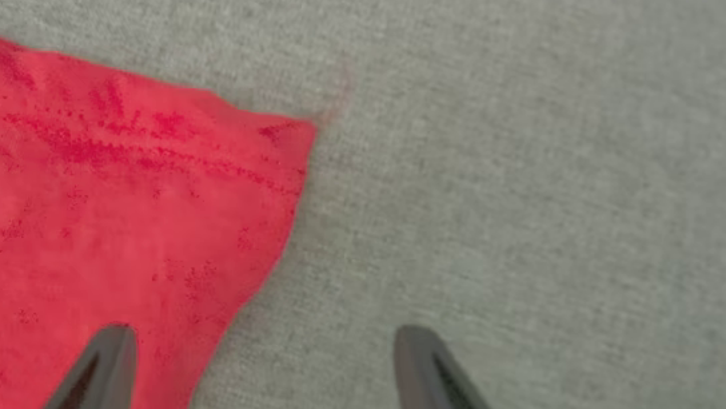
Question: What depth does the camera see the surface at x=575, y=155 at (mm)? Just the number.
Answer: 191

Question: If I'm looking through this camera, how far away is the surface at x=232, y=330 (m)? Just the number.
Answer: 0.159

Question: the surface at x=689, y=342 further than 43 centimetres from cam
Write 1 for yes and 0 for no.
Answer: 0

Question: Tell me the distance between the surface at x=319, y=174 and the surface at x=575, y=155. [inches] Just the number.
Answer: 2.8

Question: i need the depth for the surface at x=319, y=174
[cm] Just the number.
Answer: 17.3

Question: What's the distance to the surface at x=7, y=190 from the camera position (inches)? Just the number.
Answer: 5.9

